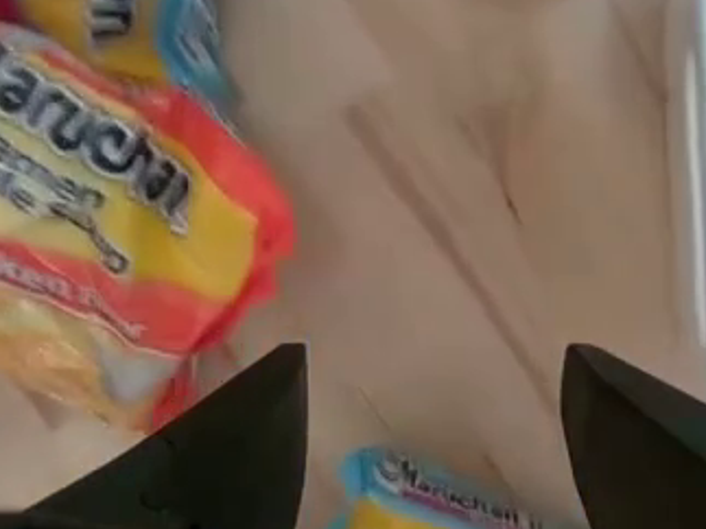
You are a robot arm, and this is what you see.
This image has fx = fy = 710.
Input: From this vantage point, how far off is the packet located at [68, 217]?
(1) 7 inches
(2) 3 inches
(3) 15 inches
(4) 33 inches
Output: (1) 7 inches
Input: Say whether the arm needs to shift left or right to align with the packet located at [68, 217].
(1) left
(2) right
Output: (1) left
